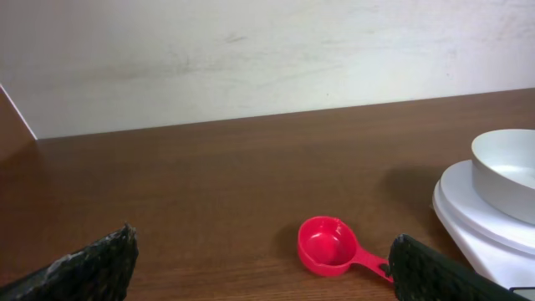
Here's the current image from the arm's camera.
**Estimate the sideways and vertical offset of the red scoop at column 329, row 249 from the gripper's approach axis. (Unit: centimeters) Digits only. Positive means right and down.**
+6.5, +14.6

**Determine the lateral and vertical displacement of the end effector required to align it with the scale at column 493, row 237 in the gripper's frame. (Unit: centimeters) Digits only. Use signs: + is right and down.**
+21.1, +11.1

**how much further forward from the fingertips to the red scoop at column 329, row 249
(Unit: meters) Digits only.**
0.140

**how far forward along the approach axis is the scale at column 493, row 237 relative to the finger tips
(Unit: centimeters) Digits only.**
11.9

